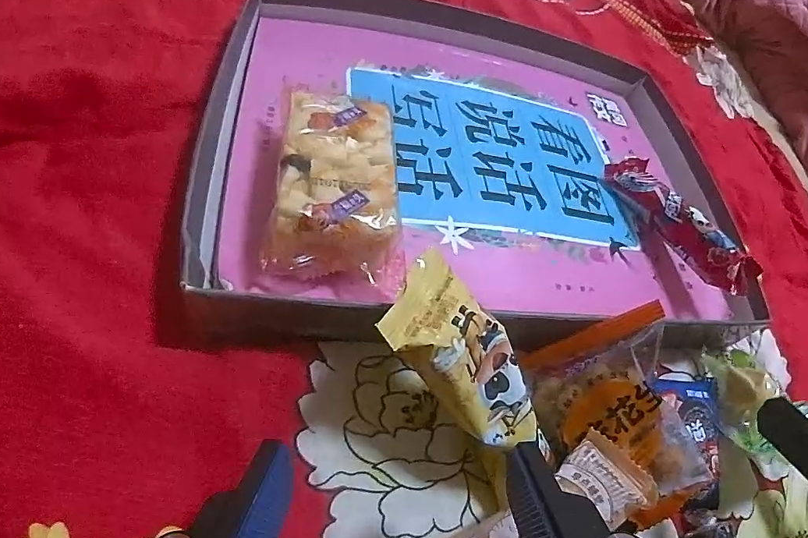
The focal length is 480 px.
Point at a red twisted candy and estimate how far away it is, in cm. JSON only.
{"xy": [680, 228], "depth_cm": 23.7}
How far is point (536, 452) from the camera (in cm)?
10.9
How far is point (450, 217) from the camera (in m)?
0.221
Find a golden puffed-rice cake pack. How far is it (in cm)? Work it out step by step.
Pixel: (331, 190)
Edge pixels: (277, 179), (396, 201)
Span in the image = sqrt((396 - 277)^2 + (201 - 179)^2) = 121 px
True span ≈ 4.6 cm
Distance = focal length * true span / span in the image = 480 * 4.6 / 121 = 18.2 cm
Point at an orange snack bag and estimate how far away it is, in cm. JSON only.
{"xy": [616, 416], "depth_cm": 16.7}
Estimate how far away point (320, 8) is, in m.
0.256
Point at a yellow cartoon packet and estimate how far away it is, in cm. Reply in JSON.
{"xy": [460, 369], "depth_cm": 14.2}
